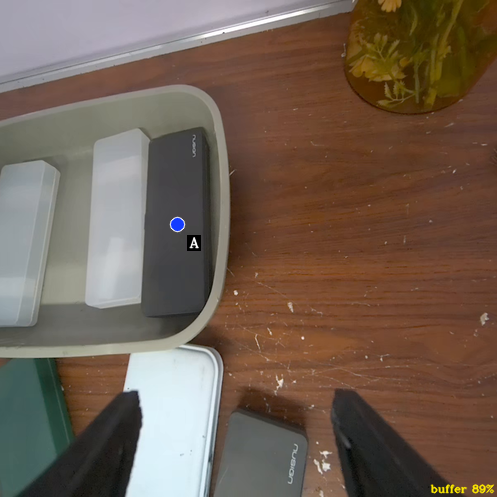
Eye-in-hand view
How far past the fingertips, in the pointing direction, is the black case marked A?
0.215 meters
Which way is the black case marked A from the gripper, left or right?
Left
